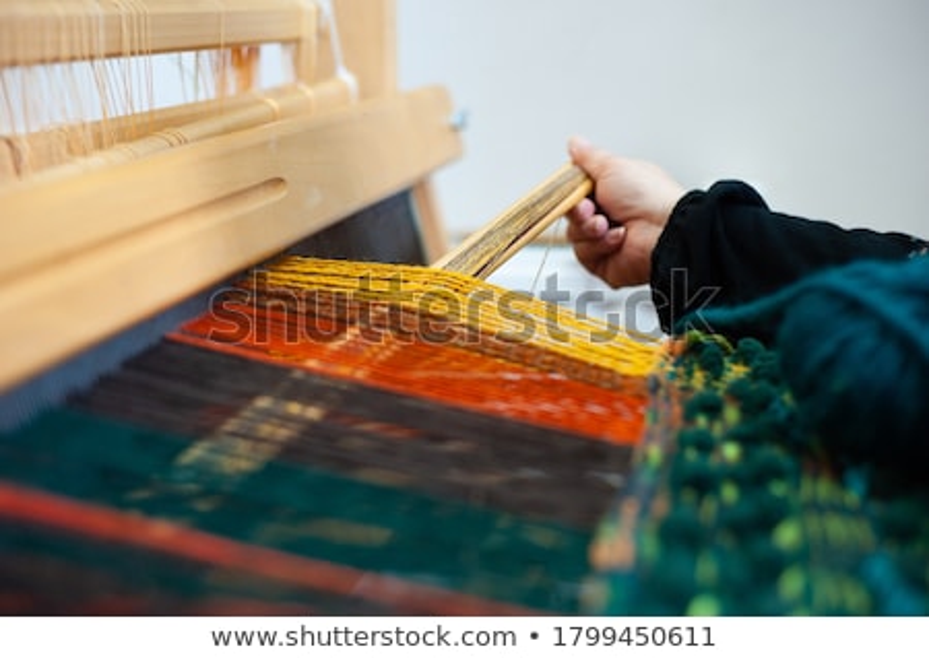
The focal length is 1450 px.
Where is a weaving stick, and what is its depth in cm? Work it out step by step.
Position in the image: (519, 223)
Edges: (451, 271), (587, 176)
Span in the image = sqrt((587 - 451)**2 + (271 - 176)**2) = 166 px
Real span ~ 12.0 cm
Depth = focal length * real span / span in the image = 1450 * 12.0 / 166 = 104.8 cm
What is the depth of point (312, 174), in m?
1.007
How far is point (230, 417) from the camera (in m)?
0.776
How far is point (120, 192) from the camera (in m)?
0.805
